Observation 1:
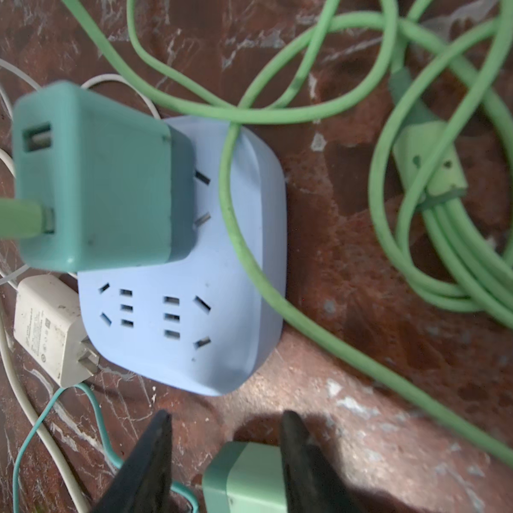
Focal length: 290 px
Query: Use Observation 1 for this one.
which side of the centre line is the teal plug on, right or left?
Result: left
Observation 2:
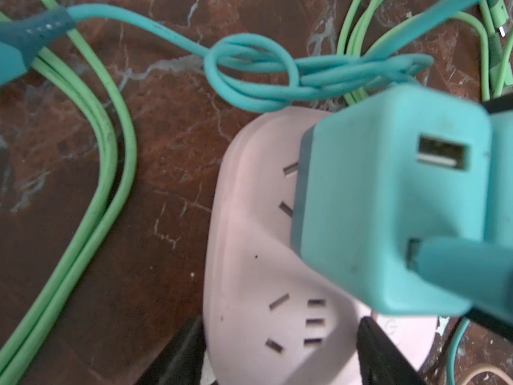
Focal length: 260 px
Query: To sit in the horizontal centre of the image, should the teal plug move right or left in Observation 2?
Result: left
